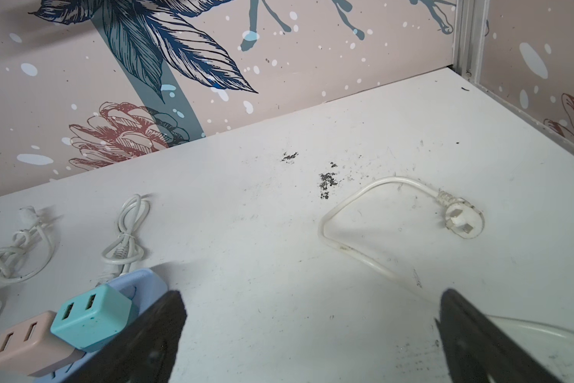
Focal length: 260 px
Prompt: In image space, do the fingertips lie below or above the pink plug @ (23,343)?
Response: above

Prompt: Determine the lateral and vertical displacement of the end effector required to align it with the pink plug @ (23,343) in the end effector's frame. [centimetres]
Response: left: 21.9 cm, down: 12.3 cm

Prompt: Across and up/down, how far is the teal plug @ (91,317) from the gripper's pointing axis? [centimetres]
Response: left: 17.4 cm, down: 11.4 cm

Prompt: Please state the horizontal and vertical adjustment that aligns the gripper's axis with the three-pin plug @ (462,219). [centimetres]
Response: right: 14.8 cm, down: 7.7 cm

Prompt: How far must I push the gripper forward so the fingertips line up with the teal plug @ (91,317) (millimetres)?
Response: 69 mm

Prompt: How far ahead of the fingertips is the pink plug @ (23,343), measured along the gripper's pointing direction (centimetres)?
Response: 5.6 cm

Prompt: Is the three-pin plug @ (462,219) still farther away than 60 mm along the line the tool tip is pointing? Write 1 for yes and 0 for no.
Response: 1

